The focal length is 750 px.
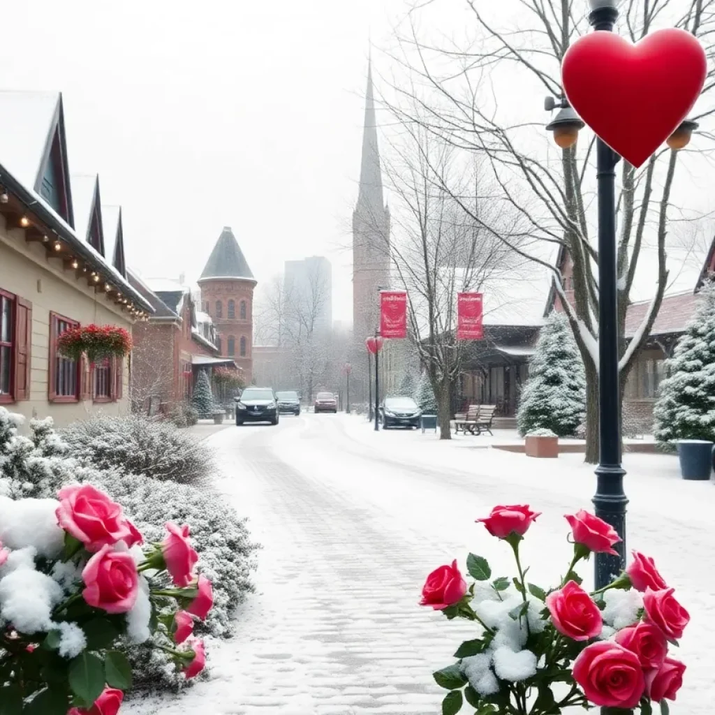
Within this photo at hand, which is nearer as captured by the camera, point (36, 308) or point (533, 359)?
point (36, 308)

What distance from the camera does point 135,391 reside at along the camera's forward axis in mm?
27547

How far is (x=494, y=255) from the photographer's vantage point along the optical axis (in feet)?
86.0

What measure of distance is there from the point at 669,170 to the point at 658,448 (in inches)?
345

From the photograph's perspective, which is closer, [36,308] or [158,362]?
[36,308]

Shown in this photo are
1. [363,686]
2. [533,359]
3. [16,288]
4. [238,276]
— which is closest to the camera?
[363,686]

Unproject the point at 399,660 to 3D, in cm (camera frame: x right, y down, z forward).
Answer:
(25, 182, 452)

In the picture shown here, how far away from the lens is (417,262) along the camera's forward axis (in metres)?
27.0

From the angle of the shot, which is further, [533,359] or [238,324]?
[238,324]

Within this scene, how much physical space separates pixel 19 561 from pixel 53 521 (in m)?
0.12

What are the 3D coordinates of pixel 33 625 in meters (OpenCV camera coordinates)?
(-0.70, 0.58, 1.62)

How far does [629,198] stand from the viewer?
47.8 ft

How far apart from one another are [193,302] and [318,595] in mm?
42102

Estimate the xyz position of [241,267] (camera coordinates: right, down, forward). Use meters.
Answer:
(-11.58, -9.01, 74.69)

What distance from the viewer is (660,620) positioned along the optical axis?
6.86 feet

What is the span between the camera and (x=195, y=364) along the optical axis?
4275 cm

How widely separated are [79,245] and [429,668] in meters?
9.23

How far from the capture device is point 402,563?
7.08 metres

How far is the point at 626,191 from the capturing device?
14.4 m

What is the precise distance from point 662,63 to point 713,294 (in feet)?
54.6

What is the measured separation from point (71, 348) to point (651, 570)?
37.7ft

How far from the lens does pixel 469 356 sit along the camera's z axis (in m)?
31.8

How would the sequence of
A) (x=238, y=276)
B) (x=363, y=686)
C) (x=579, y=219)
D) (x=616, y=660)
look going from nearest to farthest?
(x=616, y=660) → (x=363, y=686) → (x=579, y=219) → (x=238, y=276)
